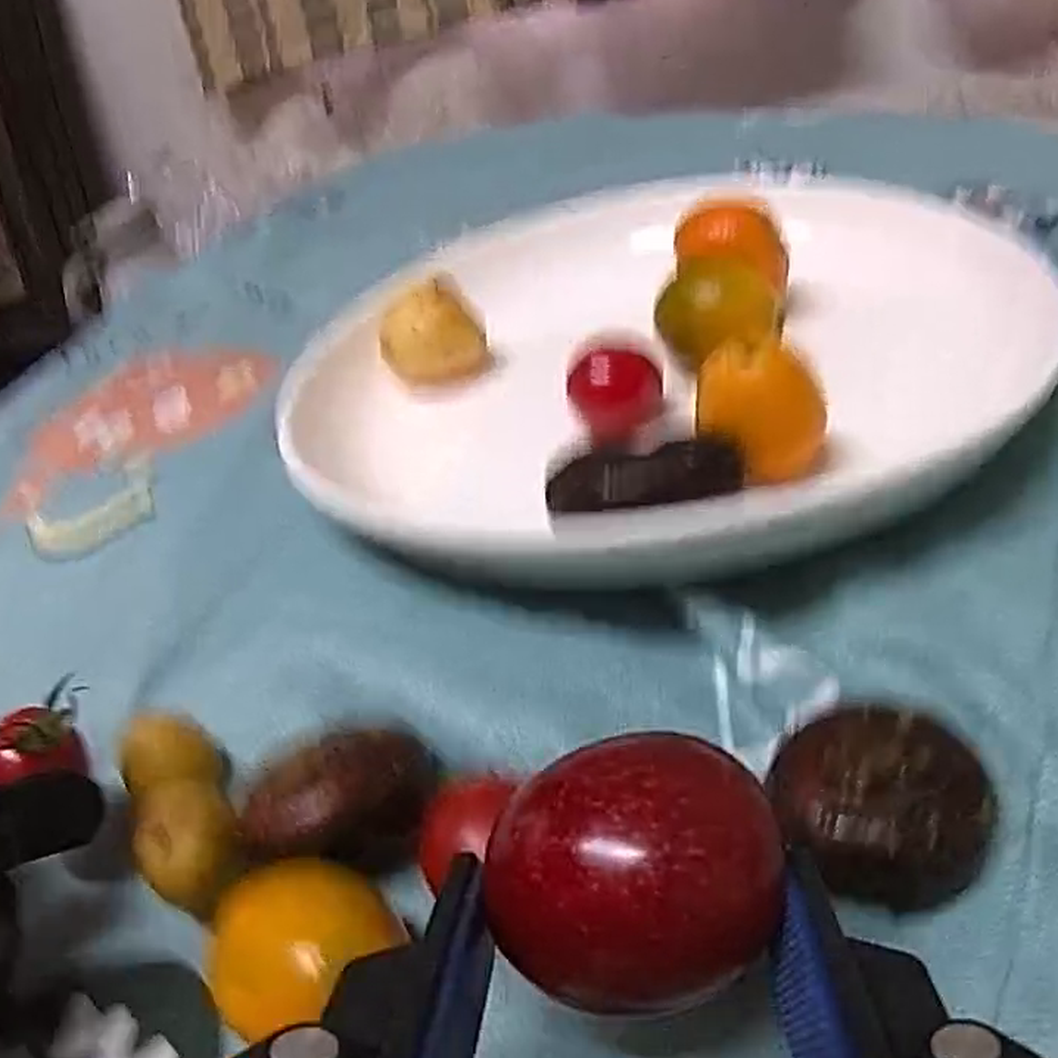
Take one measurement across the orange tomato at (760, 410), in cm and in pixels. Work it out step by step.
Actual size: about 3.3 cm
Endpoints: (696, 410), (825, 410)
Apparent size = 825 - 696 = 129 px
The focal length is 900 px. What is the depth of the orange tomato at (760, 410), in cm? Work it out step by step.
Distance from the camera = focal length * actual size / apparent size = 900 * 3.3 / 129 = 23.0 cm
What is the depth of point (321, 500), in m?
0.226
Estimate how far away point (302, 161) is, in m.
1.200
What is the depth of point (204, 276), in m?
0.509
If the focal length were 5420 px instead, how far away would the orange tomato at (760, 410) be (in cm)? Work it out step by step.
Distance from the camera = focal length * actual size / apparent size = 5420 * 3.3 / 129 = 138.7 cm
